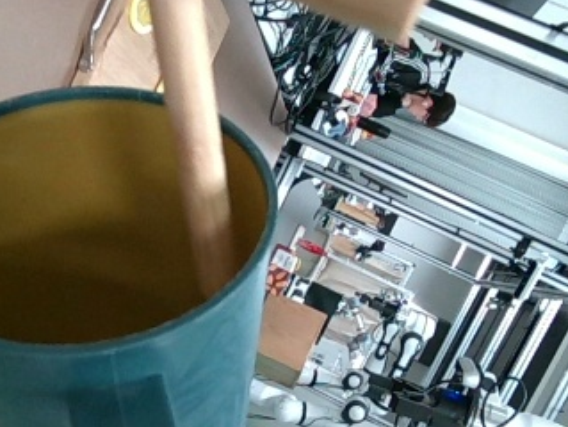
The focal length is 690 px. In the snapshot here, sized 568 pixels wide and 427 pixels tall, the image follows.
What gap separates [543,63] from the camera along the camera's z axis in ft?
2.42

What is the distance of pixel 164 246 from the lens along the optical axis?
18.2 cm

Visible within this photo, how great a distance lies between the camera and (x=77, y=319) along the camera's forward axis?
0.621 feet

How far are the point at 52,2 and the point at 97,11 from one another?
72 millimetres

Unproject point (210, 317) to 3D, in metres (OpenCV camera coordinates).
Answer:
(-0.013, 0.019, 0.124)

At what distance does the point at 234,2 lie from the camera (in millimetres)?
1002

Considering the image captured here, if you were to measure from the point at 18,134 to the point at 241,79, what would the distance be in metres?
1.08

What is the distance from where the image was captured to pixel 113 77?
0.67 m

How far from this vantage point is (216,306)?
124 mm

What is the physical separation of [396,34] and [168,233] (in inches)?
3.68

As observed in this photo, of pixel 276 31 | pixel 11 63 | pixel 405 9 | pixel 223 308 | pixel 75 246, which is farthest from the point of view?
pixel 276 31

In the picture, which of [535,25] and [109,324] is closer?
[109,324]

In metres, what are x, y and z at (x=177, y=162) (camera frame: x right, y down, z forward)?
(-0.022, -0.010, 0.143)

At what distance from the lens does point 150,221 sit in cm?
17.8

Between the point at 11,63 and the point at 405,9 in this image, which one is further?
the point at 11,63

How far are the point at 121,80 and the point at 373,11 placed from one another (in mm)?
626

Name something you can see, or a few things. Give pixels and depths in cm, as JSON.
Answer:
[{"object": "cup", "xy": [86, 378], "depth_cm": 11.6}]

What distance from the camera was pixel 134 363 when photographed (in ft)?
0.39
